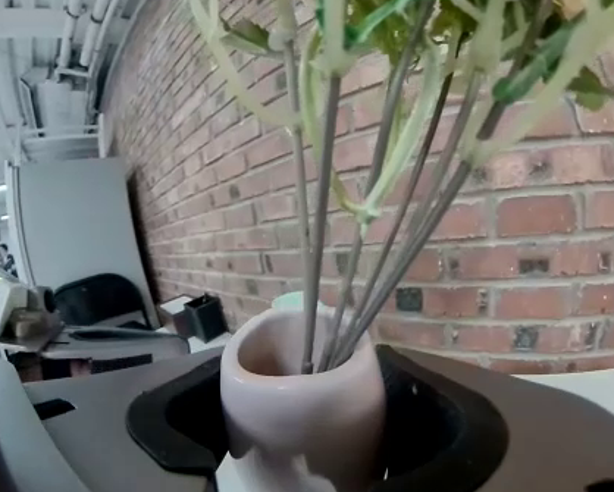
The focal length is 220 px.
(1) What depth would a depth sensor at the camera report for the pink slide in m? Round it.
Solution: No pink slide in view, so I can't say.
